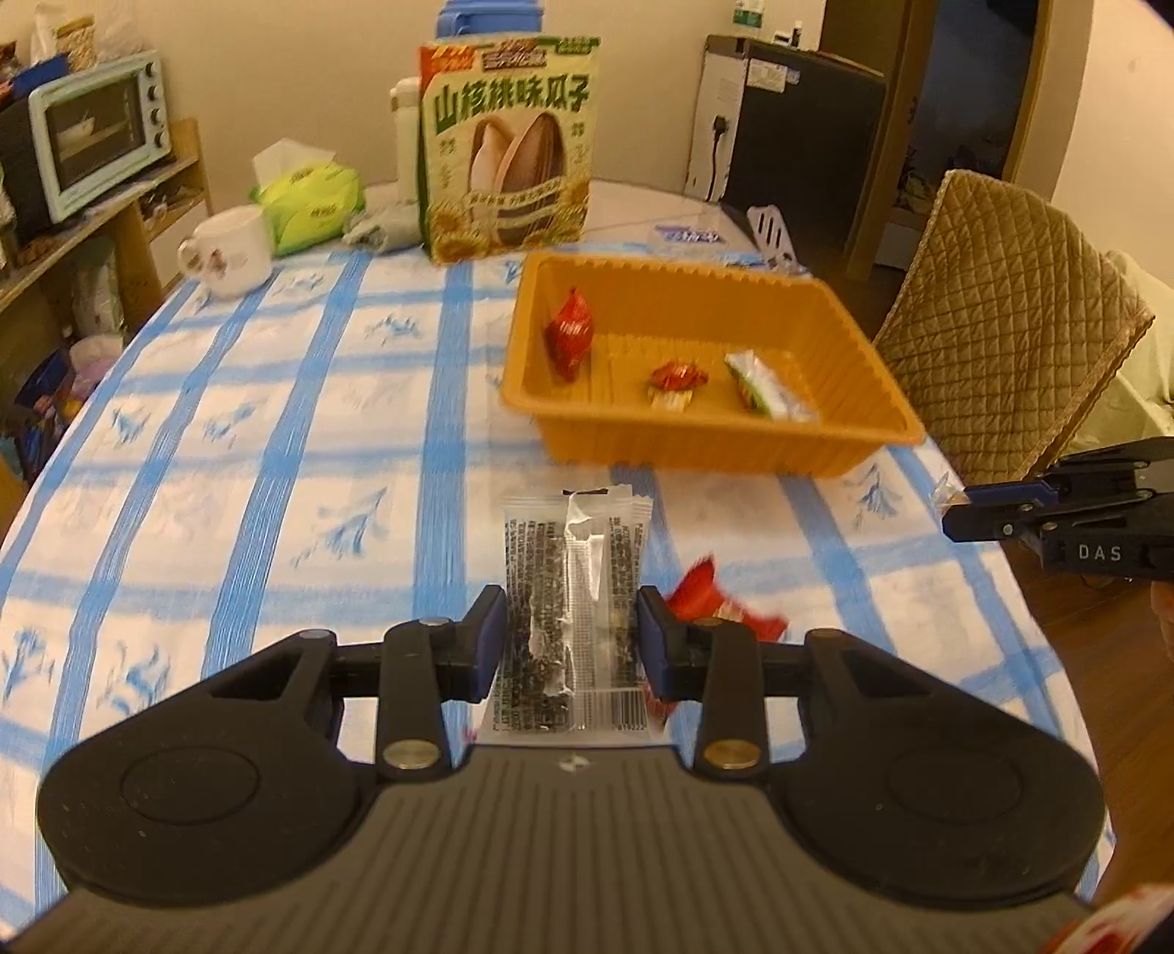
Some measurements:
Viewed from the camera, which direction does the white mug move if it trades places with the small red foil candy at (572, 329): right or left? Right
Which one could be packed into the other's tight-fitting case, the orange plastic tray at (658, 312) or the white mug? The white mug
Counting the small red foil candy at (572, 329) and the white mug, how many lie further left in the image than the white mug: none or one? None
Would someone be mistaken to describe the orange plastic tray at (658, 312) as smaller than the white mug? Yes
